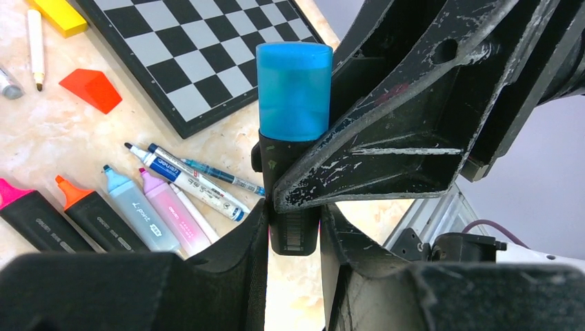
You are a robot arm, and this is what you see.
How far off are the gripper fingertips from the white pen at (x=35, y=27)?
=> roughly 0.321 m
From fingertips to the thin blue pen at (x=198, y=165), what's the distance?
=> Distance is 0.207 m.
Do I correct left or right to get aligned with the orange block?
=> Should be left.
How big is the gap between the gripper tips and the small blue pen cap at (x=295, y=63)?
=> 0.075 m in a straight line.
How far forward until the jaws are level with the orange block?
=> It's 0.154 m.
